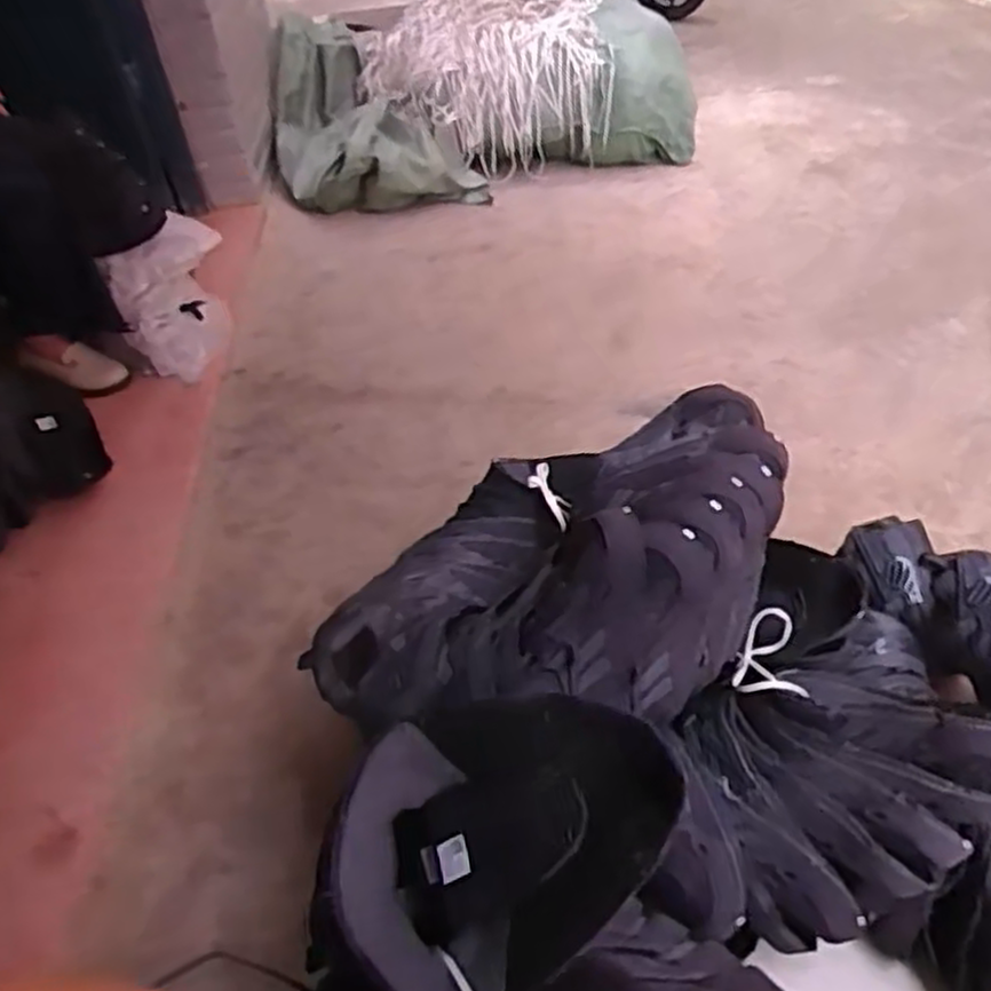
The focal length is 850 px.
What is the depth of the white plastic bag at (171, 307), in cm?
160.8
